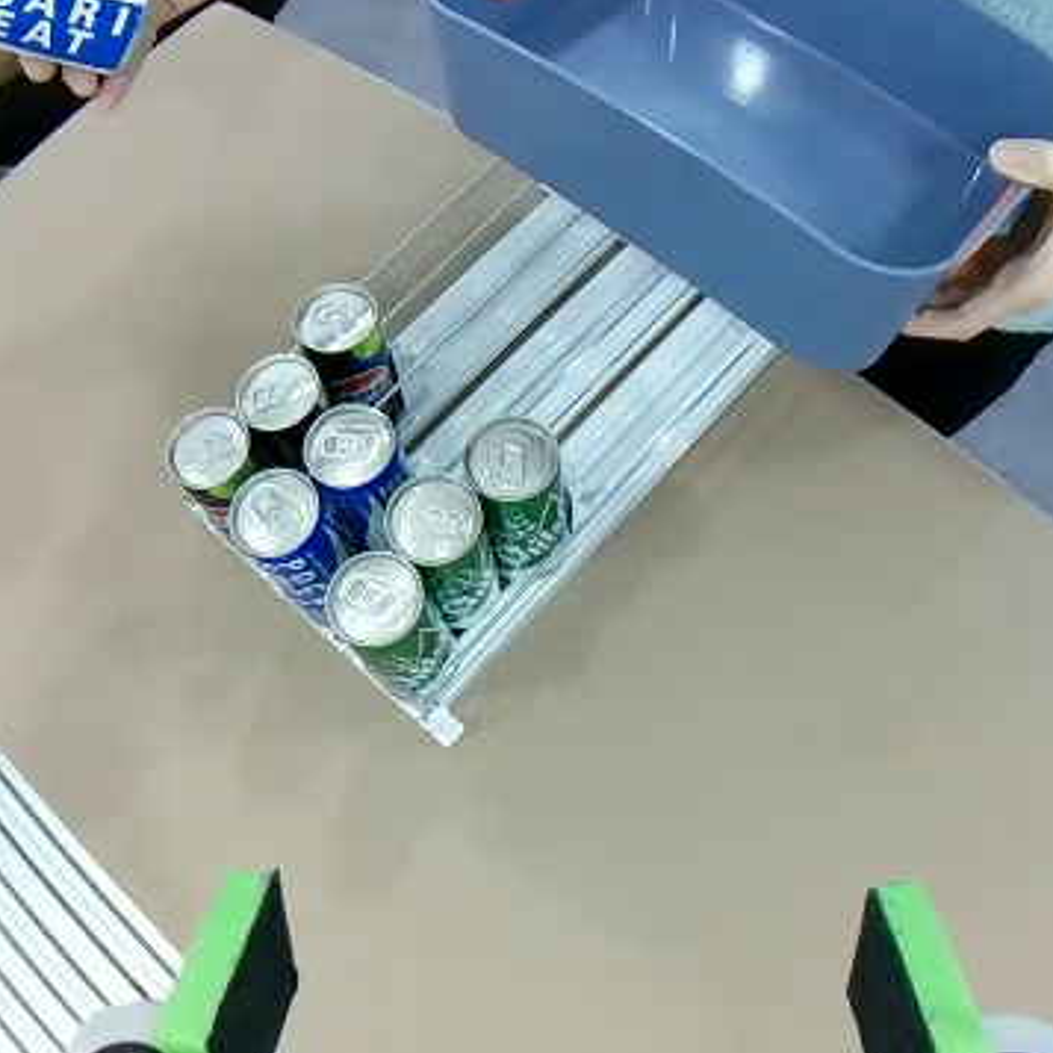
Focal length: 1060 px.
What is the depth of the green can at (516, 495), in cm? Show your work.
Physical size: about 4.4 cm
Opposite edges: (485, 506), (563, 481)
Apparent size = sqrt((563 - 485)^2 + (506 - 481)^2) = 82 px
Depth = focal length * physical size / apparent size = 1060 * 4.4 / 82 = 56.9 cm
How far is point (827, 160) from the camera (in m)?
0.514
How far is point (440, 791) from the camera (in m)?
0.649
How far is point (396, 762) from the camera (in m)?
0.656
